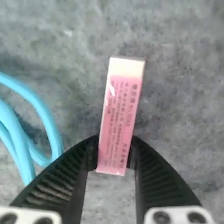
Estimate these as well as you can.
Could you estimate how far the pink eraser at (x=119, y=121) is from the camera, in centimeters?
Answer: approximately 10.7 cm
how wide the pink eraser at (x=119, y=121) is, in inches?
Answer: approximately 0.6 in
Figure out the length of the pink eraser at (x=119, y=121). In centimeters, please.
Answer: approximately 6.2 cm
